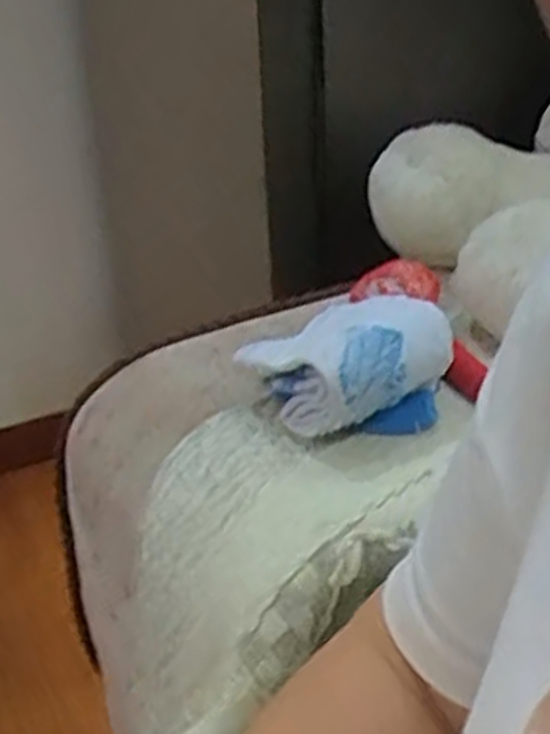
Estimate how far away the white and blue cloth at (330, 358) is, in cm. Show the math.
Endpoints: (271, 394), (445, 315)
Physical size ~ 11.8 cm
Size in pixels = sqrt((445 - 271)**2 + (394 - 315)**2) = 191 px
Focal length ~ 940 px
Depth = focal length * physical size / size in pixels = 940 * 11.8 / 191 = 58.1 cm
